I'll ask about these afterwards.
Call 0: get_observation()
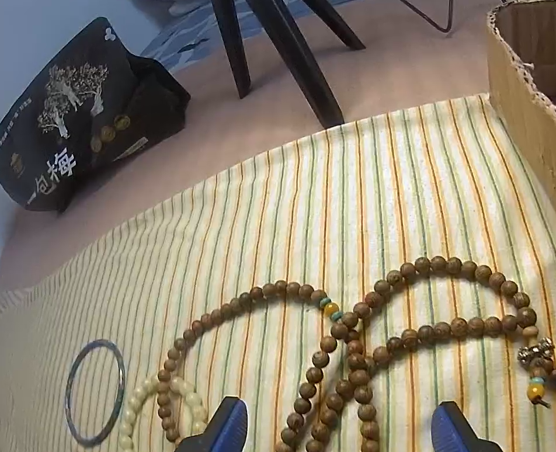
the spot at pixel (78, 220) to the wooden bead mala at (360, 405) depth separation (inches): 9.1
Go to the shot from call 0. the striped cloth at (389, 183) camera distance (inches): 6.8
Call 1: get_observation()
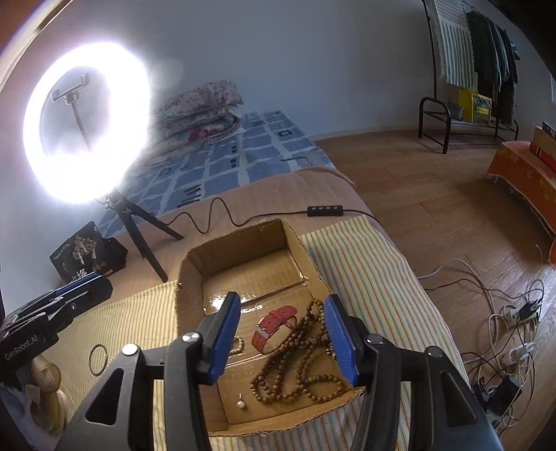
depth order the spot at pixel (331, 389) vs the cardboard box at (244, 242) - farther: cardboard box at (244, 242)
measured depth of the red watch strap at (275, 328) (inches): 8.1
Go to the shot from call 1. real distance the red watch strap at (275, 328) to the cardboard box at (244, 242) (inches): 6.2
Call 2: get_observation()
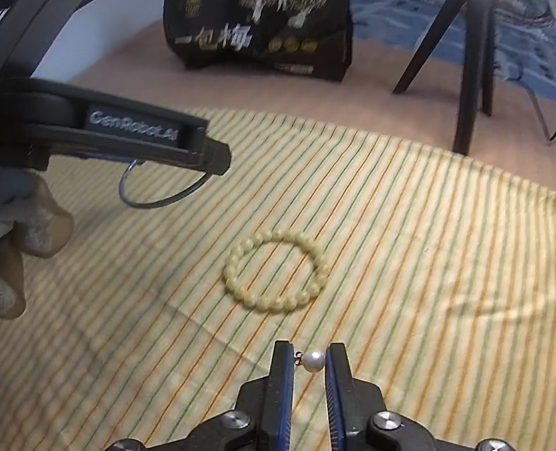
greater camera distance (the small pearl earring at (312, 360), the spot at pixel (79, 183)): spot at pixel (79, 183)
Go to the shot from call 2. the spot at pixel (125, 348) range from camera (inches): 7.1
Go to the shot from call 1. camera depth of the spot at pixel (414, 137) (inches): 52.9
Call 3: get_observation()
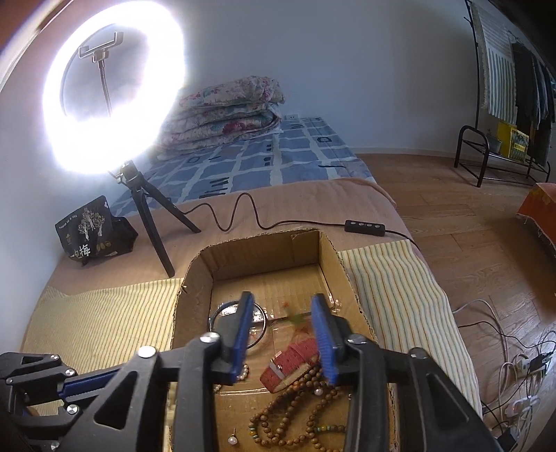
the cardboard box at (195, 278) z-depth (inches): 9.7
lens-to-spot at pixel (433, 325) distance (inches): 7.8
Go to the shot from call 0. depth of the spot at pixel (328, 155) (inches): 8.1
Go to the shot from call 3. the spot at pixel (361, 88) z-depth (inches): 44.3
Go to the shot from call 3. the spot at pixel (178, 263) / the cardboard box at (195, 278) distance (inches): 5.4
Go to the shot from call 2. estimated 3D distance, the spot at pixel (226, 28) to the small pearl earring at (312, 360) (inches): 14.9
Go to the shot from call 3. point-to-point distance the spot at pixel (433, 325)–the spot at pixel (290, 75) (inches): 59.5
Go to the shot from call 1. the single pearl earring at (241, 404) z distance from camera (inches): 7.4
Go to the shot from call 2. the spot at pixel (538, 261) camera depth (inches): 7.9
